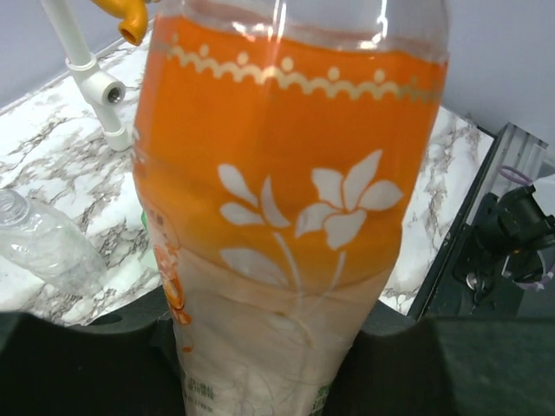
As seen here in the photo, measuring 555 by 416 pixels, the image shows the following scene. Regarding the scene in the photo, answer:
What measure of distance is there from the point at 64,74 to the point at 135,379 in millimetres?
727

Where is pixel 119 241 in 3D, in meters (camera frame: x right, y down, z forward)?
(-0.233, 0.042, 0.488)

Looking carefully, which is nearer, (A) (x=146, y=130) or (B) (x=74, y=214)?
(A) (x=146, y=130)

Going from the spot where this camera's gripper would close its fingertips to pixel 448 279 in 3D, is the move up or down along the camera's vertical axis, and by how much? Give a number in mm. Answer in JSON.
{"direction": "down", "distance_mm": 89}

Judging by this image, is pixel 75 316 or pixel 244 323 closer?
pixel 244 323

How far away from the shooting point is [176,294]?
7.2cm

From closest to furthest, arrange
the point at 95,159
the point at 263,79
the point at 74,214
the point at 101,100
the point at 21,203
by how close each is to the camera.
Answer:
the point at 263,79
the point at 21,203
the point at 101,100
the point at 74,214
the point at 95,159

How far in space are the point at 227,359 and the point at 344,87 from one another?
5.7cm

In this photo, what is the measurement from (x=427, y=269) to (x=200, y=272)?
0.550 m

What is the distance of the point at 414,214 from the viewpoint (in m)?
0.590

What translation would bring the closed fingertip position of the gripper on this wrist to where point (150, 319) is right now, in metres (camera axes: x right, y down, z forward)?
(-0.022, 0.005, -0.074)

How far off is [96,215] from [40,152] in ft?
0.493

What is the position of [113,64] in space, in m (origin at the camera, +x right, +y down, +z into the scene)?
(-0.316, -0.279, 0.636)

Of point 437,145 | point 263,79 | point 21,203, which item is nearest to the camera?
point 263,79

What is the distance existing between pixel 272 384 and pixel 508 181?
2.427ft

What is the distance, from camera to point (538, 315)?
1.761 feet

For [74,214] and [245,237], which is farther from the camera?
[74,214]

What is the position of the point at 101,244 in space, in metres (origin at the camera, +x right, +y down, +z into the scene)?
(-0.255, 0.046, 0.482)

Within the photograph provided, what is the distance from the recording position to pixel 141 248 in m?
0.489

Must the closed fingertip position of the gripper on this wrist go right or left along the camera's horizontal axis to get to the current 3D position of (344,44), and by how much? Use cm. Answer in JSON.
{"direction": "right", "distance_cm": 1.7}

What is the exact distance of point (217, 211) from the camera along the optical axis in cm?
6.0

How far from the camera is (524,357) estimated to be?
32 mm

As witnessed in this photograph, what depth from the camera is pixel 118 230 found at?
1.625 ft

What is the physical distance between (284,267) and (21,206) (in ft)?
1.046

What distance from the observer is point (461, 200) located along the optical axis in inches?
24.44

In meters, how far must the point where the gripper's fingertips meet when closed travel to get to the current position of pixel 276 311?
0.084

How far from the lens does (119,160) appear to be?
546mm
